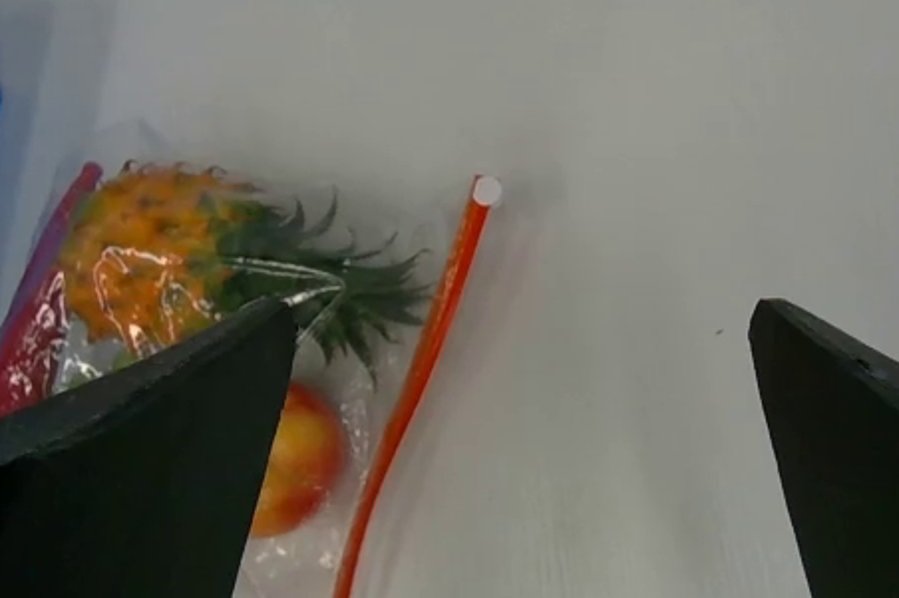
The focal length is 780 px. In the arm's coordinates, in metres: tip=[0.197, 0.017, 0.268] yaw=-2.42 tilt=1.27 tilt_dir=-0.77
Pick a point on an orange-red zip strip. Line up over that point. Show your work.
Orange-red zip strip: pixel (456, 269)
Going straight down, the gripper lands at: (657, 444)
Gap right in the image ≈ -0.101 m
Gap up in the image ≈ 0.093 m
Image right, in the arm's axes = (cos(yaw), sin(yaw)) = (cos(-2.42), sin(-2.42)) = (-0.751, -0.661)
Image up, in the arm's axes = (-sin(yaw), cos(yaw)) = (0.661, -0.751)
Move = gap right * image right + gap up * image up = -0.101 * (-0.751, -0.661) + 0.093 * (0.661, -0.751) = (0.137, -0.003) m
Goal = tip + move = (0.197, 0.017) + (0.137, -0.003) = (0.334, 0.014) m
Distance to move = sqrt(0.137^2 + (-0.003)^2) = 0.137 m
Lined up before moving (within 0.02 m)? 0.137 >= 0.02, so no
